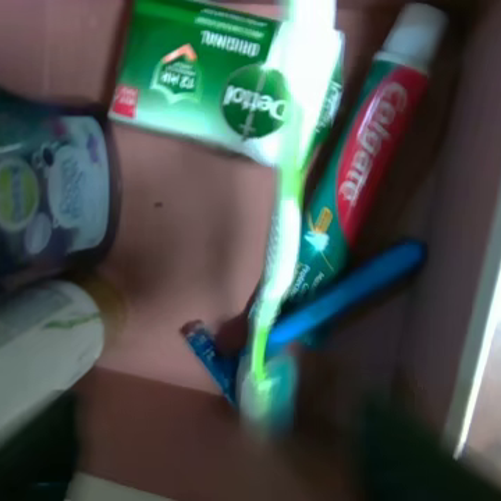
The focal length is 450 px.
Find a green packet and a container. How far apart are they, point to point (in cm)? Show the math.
Green packet: pixel (202, 88), depth ~ 18.2 cm
Container: pixel (174, 451), depth ~ 18.8 cm
Difference across the image ~ 15.0 cm
Depth difference = 18.8 - 18.2 = 0.6 cm
Total distance = sqrt(difference across the image**2 + depth difference**2) = sqrt(15.0**2 + 0.6**2) = 15.0 cm
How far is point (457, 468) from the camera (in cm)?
6.1
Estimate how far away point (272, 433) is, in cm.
20.9
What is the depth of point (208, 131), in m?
0.186
